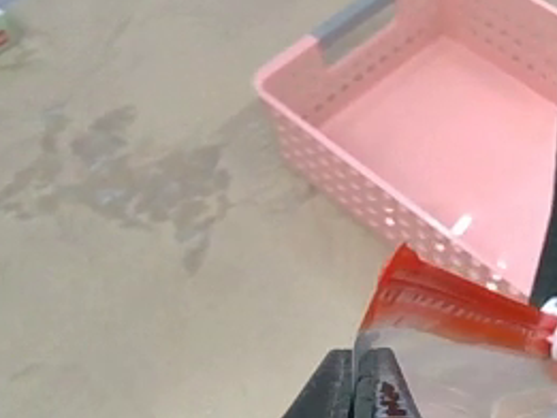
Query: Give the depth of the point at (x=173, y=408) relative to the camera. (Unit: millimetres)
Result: 533 mm
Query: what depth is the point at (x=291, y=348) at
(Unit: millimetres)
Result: 548 mm
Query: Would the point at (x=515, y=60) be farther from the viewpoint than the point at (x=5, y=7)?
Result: no
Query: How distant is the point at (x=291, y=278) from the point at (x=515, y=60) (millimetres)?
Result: 258 mm
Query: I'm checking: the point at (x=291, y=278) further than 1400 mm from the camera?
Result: no
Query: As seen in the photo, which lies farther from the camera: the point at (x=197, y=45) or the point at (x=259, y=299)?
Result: the point at (x=197, y=45)
